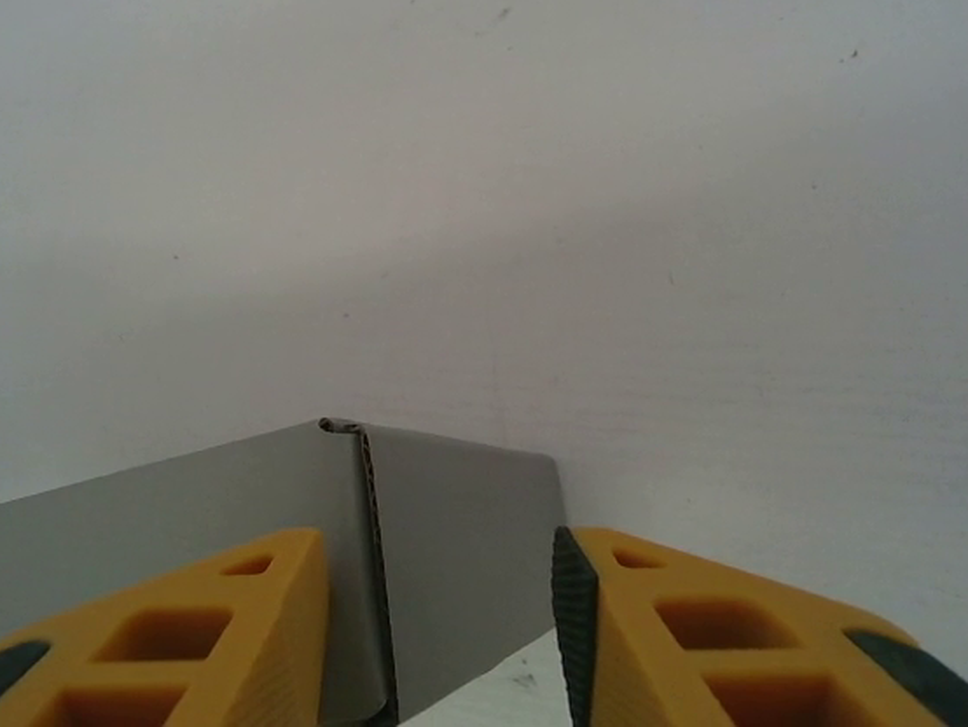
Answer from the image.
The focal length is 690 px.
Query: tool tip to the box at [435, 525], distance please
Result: About 1.1 inches.
